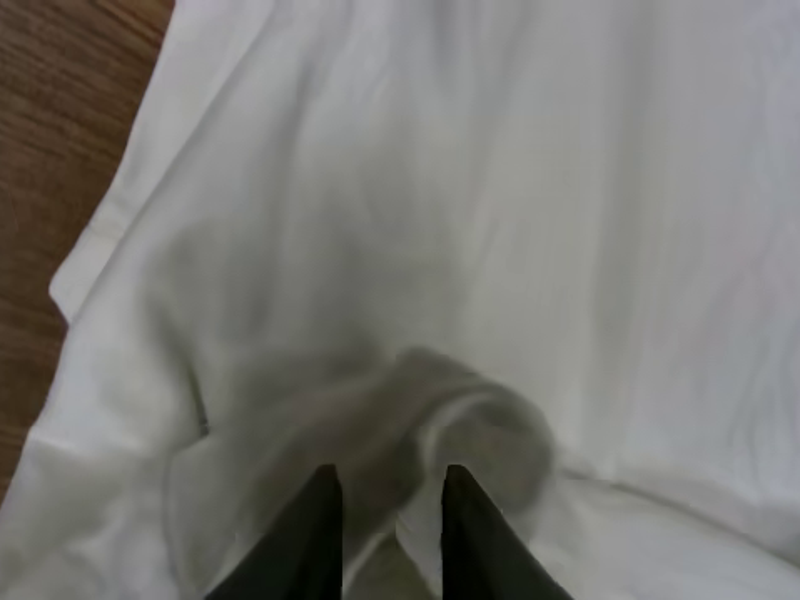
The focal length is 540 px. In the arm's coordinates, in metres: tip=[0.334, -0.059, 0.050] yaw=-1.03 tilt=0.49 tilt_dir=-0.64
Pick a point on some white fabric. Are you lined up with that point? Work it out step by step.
White fabric: at (583, 191)
Where the gripper would land: (296, 370)
Error right in the picture ≈ 0.099 m
Error up in the picture ≈ 0.044 m
Picture right, in the arm's axes = (cos(yaw), sin(yaw)) = (cos(-1.03), sin(-1.03)) = (0.515, -0.857)
Picture up, in the arm's axes = (-sin(yaw), cos(yaw)) = (0.857, 0.515)
Move = error right × picture right + error up × picture up = 0.099 × (0.515, -0.857) + 0.044 × (0.857, 0.515) = (0.089, -0.062) m
Goal = tip + move = (0.334, -0.059) + (0.089, -0.062) = (0.423, -0.121) m
Length of the move = √(0.089² + (-0.062)²) = 0.108 m
Lined up (within 0.02 m)? 0.108 ≥ 0.02, so no
